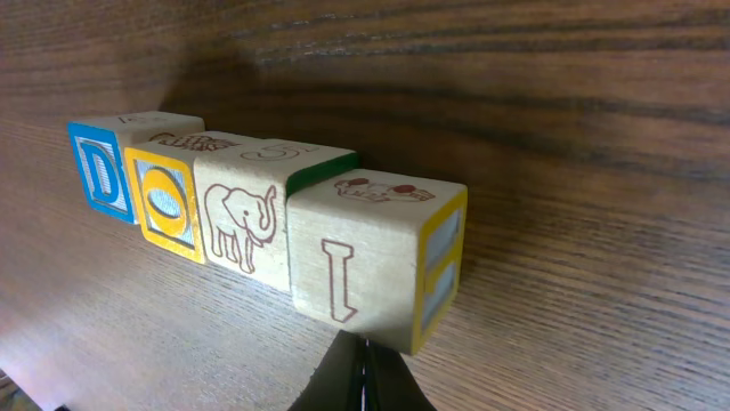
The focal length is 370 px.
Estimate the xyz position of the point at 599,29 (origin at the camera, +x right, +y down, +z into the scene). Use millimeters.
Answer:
(43, -32, 67)

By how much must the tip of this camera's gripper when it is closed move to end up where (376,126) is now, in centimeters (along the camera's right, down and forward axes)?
(0.4, -5.5, 0.2)

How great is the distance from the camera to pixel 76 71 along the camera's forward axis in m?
0.167

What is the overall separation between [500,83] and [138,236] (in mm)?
181

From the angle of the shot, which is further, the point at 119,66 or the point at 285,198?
the point at 119,66

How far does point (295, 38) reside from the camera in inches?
3.98

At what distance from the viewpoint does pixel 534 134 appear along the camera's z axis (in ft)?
0.255

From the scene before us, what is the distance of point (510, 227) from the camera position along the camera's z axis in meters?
0.086

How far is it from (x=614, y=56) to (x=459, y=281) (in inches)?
2.37

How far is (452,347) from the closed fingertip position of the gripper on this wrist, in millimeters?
29

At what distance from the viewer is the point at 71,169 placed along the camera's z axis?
20.1 cm

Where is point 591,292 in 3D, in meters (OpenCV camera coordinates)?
(0.051, 0.020, 0.082)

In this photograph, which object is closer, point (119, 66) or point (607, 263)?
point (607, 263)

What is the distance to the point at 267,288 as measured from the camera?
142 mm

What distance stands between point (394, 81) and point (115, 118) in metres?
0.097

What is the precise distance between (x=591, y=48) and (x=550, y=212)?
3.3 centimetres

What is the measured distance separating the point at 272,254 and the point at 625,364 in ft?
0.275

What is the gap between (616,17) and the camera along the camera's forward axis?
0.214 ft

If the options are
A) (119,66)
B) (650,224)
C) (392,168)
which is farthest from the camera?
(119,66)

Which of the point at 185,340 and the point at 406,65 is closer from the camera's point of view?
the point at 406,65

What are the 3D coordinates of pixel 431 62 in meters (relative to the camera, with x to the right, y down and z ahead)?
(0.016, -0.032, 0.084)

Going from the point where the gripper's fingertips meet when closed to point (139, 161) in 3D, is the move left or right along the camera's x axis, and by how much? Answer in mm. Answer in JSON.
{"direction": "left", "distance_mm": 62}

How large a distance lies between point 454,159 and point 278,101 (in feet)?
0.183

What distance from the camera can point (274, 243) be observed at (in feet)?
0.275

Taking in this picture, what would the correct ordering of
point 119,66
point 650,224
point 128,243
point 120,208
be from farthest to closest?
point 128,243 > point 119,66 > point 120,208 > point 650,224

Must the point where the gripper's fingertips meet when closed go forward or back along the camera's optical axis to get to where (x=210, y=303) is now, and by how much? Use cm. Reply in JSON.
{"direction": "forward", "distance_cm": 7.2}

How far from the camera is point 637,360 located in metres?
0.081
